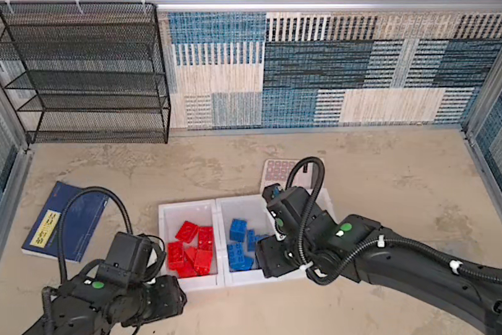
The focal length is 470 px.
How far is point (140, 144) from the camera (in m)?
1.212
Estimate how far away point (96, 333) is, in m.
0.587
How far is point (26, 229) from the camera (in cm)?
104.0
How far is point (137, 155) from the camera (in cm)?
118.5
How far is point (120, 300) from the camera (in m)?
0.620
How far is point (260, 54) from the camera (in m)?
1.101
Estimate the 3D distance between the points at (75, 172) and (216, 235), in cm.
43.3
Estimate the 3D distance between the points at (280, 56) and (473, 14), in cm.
42.6
